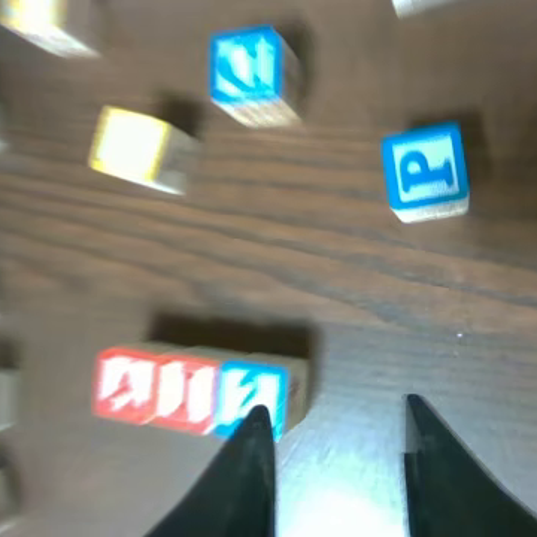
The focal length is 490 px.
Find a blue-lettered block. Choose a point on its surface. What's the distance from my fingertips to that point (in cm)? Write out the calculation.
Where the fingertips would meet: at (324, 443), depth ≈ 9.5 cm
Blue-lettered block: at (424, 158), depth ≈ 18.1 cm
Forward = object depth - fingertip depth = 18.1 - 9.5 = 8.6 cm
Right of the fingertips ≈ 3.7 cm
Down from the fingertips ≈ -7.5 cm
Distance = √(forward² + right² + down²) = √(8.6² + 3.7² + (-7.5)²) = 12.0 cm
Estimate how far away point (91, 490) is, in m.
0.249
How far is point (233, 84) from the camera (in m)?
0.206
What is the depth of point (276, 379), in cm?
19.3
